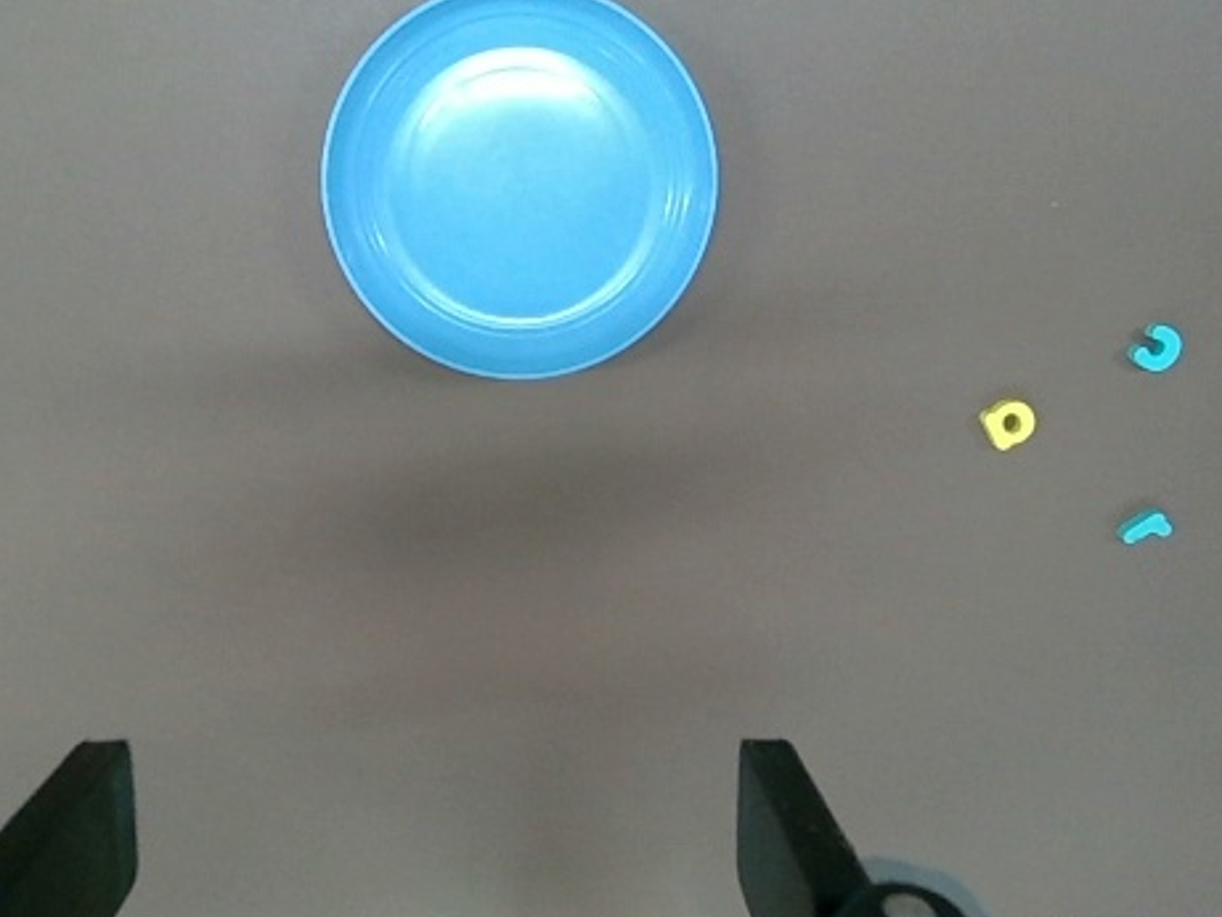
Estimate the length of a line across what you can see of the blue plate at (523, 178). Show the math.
Actual span ≈ 20.0 cm
Edge pixels: (322, 180), (719, 180)
Span in pixels = 719 - 322 = 397 px
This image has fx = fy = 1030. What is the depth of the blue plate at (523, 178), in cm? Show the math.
Depth = focal length * actual span / span in pixels = 1030 * 20.0 / 397 = 51.9 cm
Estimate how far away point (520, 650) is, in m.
0.600
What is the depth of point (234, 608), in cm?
59.4
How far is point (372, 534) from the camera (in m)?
0.583
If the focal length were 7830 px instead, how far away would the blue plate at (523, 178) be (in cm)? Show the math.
Depth = focal length * actual span / span in pixels = 7830 * 20.0 / 397 = 394.5 cm
